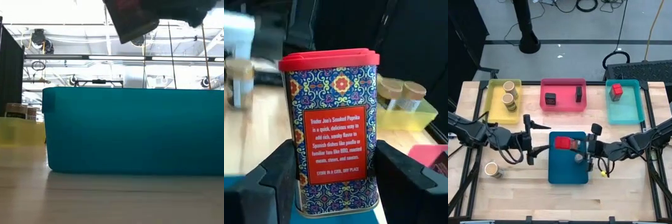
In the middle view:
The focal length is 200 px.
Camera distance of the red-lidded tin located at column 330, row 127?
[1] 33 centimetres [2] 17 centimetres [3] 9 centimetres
3
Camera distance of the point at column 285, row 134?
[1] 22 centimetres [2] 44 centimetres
2
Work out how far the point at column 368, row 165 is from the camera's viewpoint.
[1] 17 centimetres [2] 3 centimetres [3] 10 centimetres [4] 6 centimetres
3
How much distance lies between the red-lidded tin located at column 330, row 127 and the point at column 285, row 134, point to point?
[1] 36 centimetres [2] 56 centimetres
1
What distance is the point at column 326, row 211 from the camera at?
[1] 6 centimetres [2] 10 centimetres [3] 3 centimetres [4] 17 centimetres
2
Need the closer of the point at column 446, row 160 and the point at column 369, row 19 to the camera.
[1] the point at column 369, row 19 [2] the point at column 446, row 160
2
